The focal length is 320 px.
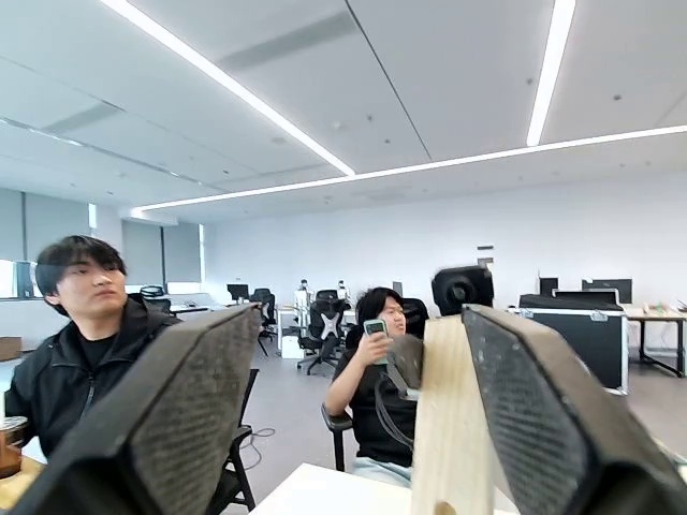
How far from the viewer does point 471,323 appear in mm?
91

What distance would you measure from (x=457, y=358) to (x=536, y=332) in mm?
132

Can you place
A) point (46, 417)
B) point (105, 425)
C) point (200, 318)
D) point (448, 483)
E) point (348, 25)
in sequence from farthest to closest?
point (348, 25) → point (46, 417) → point (448, 483) → point (200, 318) → point (105, 425)

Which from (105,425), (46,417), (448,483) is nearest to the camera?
(105,425)

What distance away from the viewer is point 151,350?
0.206ft

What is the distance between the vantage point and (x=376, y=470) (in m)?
1.102

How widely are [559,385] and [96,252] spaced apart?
1079 millimetres

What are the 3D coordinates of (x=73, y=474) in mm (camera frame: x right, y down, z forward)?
(-38, 26, 43)

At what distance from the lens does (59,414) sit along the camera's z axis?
835 mm

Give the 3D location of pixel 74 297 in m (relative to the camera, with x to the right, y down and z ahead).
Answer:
(-0.718, 0.039, 0.835)

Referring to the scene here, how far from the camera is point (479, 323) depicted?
0.086 metres

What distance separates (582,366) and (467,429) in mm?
132

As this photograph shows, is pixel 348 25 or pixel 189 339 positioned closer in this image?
pixel 189 339

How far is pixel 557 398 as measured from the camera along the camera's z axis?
6.0cm

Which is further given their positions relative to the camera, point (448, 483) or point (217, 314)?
point (448, 483)

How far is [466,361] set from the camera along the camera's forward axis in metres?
0.187

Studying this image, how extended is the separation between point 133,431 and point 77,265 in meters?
1.042

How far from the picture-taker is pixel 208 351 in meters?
0.068

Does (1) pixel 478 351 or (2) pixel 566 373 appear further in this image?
(1) pixel 478 351

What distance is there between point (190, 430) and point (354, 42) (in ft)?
8.744

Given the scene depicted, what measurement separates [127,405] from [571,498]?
75 mm

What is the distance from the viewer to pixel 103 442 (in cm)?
4.6

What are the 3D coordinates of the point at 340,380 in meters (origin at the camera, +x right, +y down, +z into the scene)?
(-0.048, 0.356, 1.179)
